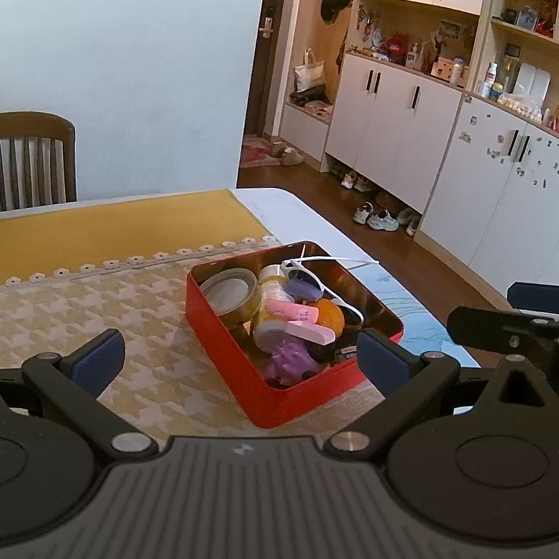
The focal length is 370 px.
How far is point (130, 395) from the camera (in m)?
0.33
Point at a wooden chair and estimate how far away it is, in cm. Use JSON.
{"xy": [16, 160], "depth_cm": 105.6}
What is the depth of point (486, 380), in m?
0.08
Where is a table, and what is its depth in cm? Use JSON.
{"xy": [294, 206], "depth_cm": 70.9}
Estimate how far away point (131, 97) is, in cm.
117.2
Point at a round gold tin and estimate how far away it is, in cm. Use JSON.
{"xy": [232, 295], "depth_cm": 40.4}
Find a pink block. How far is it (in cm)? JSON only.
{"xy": [313, 335], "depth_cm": 33.9}
